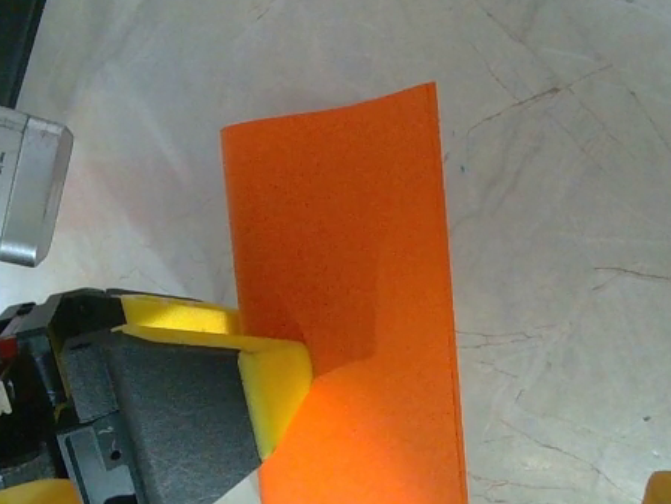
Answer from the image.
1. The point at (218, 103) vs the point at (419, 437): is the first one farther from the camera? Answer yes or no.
yes
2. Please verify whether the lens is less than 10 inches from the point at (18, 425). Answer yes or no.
yes
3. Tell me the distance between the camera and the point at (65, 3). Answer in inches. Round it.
roughly 15 inches
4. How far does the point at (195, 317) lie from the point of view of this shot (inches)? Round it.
roughly 9 inches
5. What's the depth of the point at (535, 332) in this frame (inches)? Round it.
roughly 6 inches
